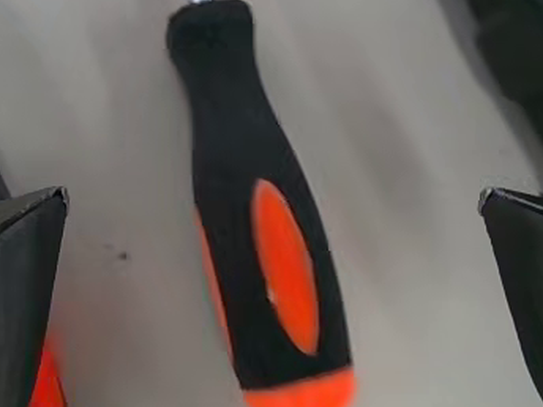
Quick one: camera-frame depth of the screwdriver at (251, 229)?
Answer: Close to 4.6 in.
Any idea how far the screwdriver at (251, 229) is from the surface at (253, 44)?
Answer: It comes to 1.6 in.
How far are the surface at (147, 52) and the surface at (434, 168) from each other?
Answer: Approximately 2.7 in.
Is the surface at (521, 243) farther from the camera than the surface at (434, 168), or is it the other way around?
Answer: It would be the surface at (434, 168).
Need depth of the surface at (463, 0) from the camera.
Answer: About 5.8 in.
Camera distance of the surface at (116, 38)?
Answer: It's about 5.2 in away.
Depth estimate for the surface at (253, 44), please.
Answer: That's 5.1 in.
